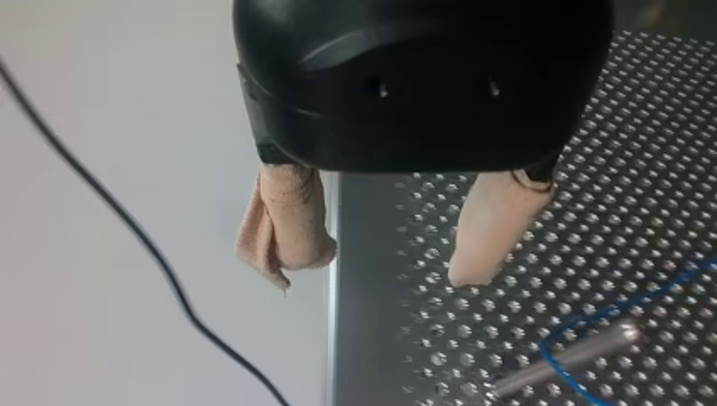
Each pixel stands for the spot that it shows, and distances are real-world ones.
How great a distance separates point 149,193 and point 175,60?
142mm

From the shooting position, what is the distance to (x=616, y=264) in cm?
41.4

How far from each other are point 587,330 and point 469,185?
0.471ft

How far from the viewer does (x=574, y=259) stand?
0.414 meters

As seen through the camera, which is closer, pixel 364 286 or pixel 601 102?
pixel 364 286

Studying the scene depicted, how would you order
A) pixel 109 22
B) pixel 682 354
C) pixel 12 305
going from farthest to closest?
pixel 109 22 → pixel 682 354 → pixel 12 305

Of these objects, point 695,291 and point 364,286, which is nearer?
point 364,286

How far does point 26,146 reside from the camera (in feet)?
1.324

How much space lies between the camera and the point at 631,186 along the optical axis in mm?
454

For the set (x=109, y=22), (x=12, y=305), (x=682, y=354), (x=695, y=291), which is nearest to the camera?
(x=12, y=305)

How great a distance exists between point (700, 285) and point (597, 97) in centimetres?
19.5

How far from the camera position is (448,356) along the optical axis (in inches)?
14.12

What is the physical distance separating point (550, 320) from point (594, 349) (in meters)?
0.155

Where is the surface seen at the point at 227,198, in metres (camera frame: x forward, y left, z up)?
(0.409, 0.109, 0.016)

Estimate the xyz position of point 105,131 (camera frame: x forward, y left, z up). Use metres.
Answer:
(0.422, 0.212, 0.072)

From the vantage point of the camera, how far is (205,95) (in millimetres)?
455

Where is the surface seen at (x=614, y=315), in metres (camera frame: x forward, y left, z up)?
(0.393, -0.190, -0.073)

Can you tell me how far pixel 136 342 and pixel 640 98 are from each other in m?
0.498

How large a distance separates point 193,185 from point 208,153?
33 mm

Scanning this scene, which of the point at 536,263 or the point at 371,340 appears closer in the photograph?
the point at 371,340

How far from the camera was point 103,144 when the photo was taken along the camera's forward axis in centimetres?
41.6

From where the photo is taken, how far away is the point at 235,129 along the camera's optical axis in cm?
44.3

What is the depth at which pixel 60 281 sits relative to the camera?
0.361 metres
